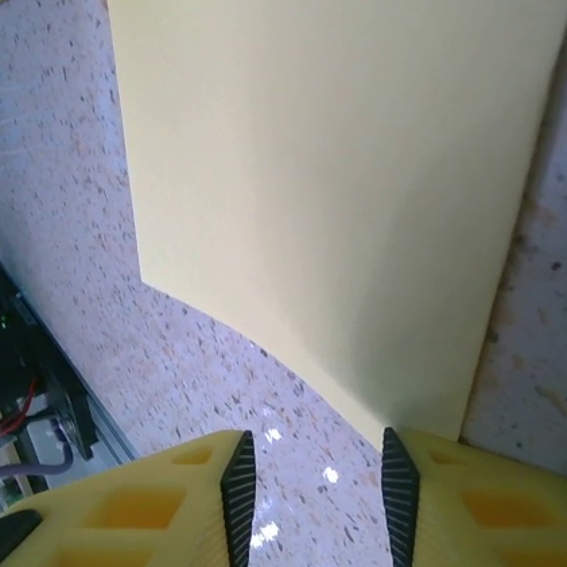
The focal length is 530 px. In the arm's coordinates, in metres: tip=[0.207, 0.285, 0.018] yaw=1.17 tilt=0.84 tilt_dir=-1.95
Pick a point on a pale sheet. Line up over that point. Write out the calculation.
Pale sheet: pixel (331, 89)
Spot straight below the gripper: (368, 421)
Offset right in the picture ≈ -0.010 m
Offset up in the picture ≈ 0.060 m
Picture right, in the arm's axes = (cos(yaw), sin(yaw)) = (cos(1.17), sin(1.17)) = (0.390, 0.921)
Picture up, in the arm's axes = (-sin(yaw), cos(yaw)) = (-0.921, 0.390)
Move = offset right × picture right + offset up × picture up = -0.010 × (0.390, 0.921) + 0.060 × (-0.921, 0.390) = (-0.059, 0.014) m
Goal = tip + move = (0.207, 0.285) + (-0.059, 0.014) = (0.148, 0.299) m
Length of the move = √((-0.059)² + 0.014²) = 0.061 m
Lined up before moving (within 0.02 m)? 0.061 ≥ 0.02, so no
